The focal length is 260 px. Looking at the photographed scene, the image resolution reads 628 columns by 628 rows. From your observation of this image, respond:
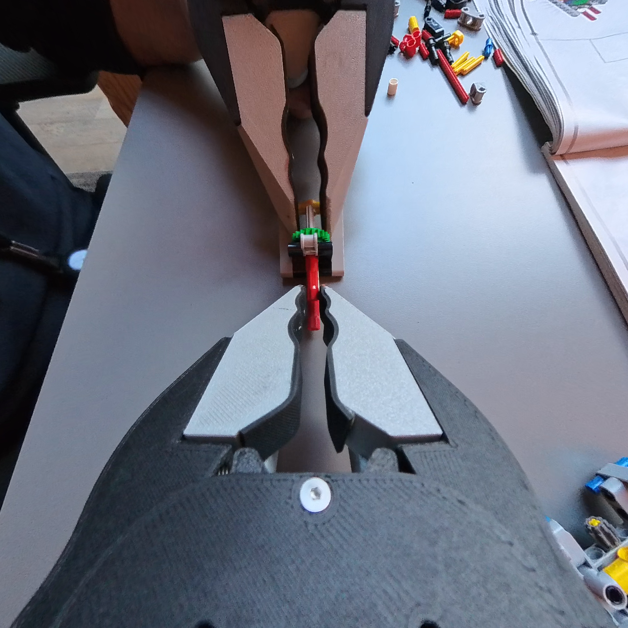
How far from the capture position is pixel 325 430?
142 millimetres

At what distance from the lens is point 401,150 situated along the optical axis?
200 mm

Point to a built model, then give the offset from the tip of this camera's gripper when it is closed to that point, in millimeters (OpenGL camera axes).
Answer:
(608, 543), offset (118, -106, 48)

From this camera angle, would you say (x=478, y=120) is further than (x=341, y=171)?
Yes

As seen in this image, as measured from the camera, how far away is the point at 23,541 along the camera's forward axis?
13.6 centimetres

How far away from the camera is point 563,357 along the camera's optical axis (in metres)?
0.145

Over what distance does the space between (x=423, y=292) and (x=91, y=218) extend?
1.100 feet

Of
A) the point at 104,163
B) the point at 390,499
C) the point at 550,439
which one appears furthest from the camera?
the point at 104,163

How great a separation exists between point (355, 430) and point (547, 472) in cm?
12.7

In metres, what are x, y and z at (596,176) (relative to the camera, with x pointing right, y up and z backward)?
(0.187, 0.091, -0.174)

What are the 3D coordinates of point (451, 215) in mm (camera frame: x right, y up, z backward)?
(93, 67, -179)

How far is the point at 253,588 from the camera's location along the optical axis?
39 millimetres

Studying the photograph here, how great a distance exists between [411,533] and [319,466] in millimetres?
102

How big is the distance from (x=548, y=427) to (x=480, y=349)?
4.8 cm

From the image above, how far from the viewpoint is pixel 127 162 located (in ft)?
0.714

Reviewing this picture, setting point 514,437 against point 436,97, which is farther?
point 436,97

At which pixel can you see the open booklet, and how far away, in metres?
(578,85), 0.186 metres

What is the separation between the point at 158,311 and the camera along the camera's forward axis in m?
0.172

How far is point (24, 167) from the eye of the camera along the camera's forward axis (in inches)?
8.23
